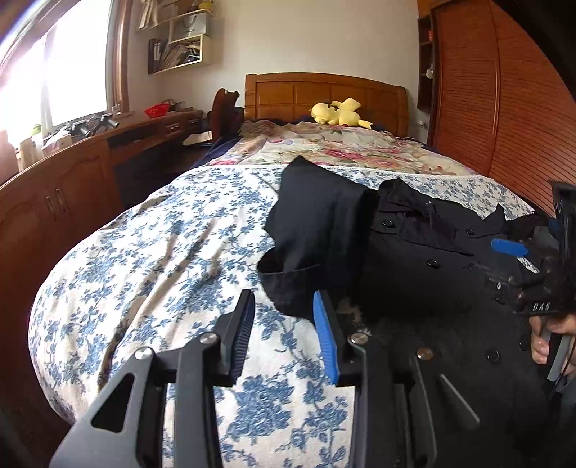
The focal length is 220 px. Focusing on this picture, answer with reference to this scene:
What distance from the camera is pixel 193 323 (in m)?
0.225

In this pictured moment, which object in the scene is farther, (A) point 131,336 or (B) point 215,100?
(B) point 215,100

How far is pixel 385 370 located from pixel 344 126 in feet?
5.640

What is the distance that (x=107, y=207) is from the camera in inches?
30.67

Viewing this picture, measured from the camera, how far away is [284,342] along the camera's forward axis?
0.686 ft

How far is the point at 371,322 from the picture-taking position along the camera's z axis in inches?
8.88

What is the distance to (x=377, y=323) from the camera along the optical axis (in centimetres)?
22.1

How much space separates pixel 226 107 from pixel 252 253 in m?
1.199

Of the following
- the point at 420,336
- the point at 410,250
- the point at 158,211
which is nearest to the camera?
the point at 420,336

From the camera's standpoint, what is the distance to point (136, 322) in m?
0.211

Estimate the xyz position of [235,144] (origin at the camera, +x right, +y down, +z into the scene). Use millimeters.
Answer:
(-275, -522, 1111)

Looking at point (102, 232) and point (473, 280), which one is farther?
point (102, 232)

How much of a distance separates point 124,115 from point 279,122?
1.229m

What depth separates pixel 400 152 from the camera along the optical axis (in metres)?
1.150

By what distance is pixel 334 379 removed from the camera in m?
0.063

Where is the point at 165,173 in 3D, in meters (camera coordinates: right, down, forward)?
(-0.668, -0.367, 1.064)

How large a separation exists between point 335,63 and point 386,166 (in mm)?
1375

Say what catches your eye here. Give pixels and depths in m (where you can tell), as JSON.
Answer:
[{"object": "blue-flowered bedspread", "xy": [162, 252], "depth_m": 0.342}, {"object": "black double-breasted coat", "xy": [414, 259], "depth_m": 0.321}, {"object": "pink-flowered quilt", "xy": [342, 148], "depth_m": 1.141}, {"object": "slatted wardrobe", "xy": [504, 108]}, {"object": "yellow plush toy", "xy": [338, 113], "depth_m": 1.492}, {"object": "wooden headboard", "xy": [324, 94], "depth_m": 1.557}]
